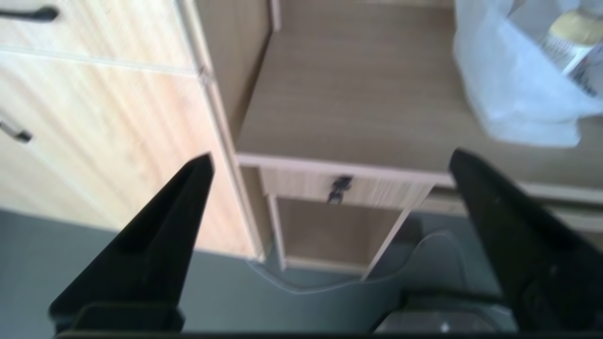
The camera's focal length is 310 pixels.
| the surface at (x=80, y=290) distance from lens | 7 cm |
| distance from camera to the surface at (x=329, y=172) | 48 cm |
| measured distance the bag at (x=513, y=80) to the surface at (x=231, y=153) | 44 cm |
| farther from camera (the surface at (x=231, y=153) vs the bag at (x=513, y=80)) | The surface at (x=231, y=153) |
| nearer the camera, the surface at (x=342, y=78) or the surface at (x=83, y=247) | The surface at (x=342, y=78) |
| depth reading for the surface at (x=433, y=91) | 55 cm |
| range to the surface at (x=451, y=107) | 53 cm |
